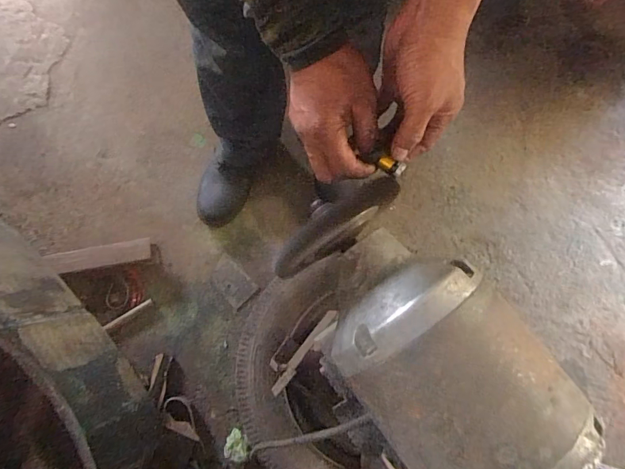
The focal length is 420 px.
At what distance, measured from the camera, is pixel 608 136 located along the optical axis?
110.0 centimetres

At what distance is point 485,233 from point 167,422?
0.802 m

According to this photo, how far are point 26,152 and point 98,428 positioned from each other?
73.5 cm

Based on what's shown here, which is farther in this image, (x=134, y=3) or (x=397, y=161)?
(x=134, y=3)

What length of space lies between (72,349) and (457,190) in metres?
0.884

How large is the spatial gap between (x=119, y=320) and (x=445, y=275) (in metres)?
0.782

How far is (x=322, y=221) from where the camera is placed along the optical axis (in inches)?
15.60

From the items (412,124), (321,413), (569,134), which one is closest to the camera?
(412,124)

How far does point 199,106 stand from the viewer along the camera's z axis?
1.051 meters

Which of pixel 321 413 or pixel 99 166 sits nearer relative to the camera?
pixel 321 413

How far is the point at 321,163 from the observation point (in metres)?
0.397

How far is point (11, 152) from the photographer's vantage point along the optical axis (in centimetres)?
101.5

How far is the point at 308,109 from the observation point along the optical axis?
0.372 meters

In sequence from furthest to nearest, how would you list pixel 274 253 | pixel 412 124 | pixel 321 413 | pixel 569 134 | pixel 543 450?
pixel 569 134 → pixel 274 253 → pixel 321 413 → pixel 412 124 → pixel 543 450

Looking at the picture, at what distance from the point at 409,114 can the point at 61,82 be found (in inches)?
42.18

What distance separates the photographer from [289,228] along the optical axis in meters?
0.999

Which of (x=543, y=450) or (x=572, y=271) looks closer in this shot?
(x=543, y=450)

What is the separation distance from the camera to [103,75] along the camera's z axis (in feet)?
3.531

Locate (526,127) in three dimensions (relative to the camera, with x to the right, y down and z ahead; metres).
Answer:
(0.539, -0.271, 1.102)

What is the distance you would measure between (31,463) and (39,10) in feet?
3.715

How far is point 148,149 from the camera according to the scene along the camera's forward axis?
1040mm

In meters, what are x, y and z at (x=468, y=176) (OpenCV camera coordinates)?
(0.378, -0.141, 1.053)

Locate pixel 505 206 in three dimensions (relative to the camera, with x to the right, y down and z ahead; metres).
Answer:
(0.456, -0.066, 1.037)
